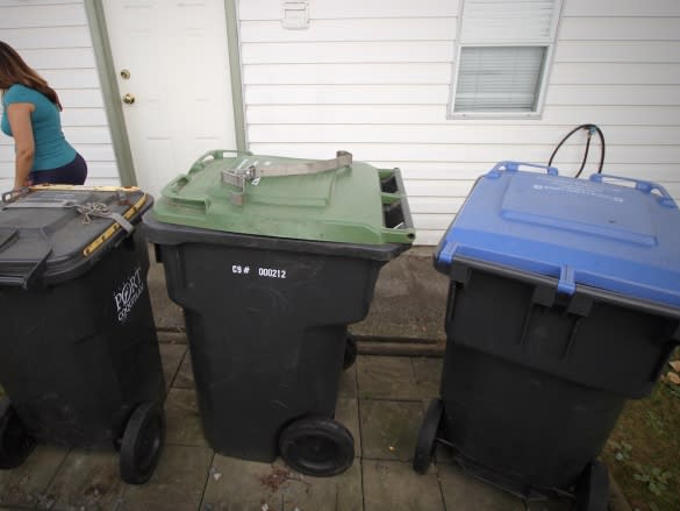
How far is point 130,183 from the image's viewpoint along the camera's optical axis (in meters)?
3.97

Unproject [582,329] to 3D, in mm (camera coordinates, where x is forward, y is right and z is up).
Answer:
(1545, 838, -259)

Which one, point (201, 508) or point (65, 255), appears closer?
point (65, 255)

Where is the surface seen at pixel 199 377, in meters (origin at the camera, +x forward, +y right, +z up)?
(1.95, -0.67, -0.58)

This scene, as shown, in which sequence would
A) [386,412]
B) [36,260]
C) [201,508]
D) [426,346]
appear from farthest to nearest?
[426,346] > [386,412] > [201,508] > [36,260]

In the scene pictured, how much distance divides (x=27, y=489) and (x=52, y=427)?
12.3 inches

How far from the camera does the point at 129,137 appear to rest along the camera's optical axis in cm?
388

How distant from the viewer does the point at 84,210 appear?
1732mm

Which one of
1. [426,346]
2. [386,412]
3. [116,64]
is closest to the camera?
[386,412]

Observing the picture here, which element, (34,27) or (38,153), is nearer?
(38,153)

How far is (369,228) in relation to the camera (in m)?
1.53

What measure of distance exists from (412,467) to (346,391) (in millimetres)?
564

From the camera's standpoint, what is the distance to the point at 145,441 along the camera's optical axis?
196 centimetres

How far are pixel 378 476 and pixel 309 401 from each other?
54 cm

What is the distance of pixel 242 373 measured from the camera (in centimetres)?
187

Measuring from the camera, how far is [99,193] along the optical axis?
199 centimetres

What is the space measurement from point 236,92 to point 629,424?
364 cm

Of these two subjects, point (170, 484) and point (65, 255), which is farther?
point (170, 484)

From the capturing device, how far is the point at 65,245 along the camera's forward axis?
1536mm

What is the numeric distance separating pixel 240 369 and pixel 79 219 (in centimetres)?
96

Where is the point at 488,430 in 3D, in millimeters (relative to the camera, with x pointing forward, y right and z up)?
(1925, 650, -771)

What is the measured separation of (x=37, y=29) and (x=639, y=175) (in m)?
5.48

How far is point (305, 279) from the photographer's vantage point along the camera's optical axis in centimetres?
164
